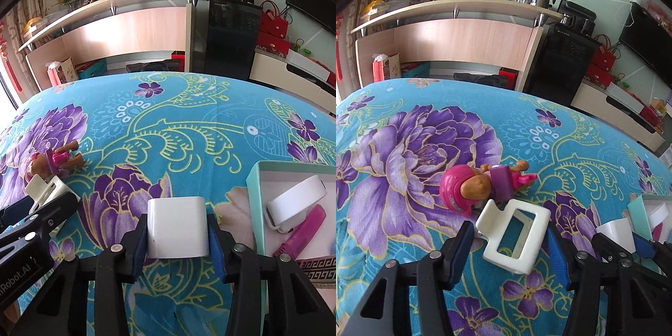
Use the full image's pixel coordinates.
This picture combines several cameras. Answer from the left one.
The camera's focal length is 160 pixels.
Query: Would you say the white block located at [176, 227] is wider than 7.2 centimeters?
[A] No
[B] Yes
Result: A
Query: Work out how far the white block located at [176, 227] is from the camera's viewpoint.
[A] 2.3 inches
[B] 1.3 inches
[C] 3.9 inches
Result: C
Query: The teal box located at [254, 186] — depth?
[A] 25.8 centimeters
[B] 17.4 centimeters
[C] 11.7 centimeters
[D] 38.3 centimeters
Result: C
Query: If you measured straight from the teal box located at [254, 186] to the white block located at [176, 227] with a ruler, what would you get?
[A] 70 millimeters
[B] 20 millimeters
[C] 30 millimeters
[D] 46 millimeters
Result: A
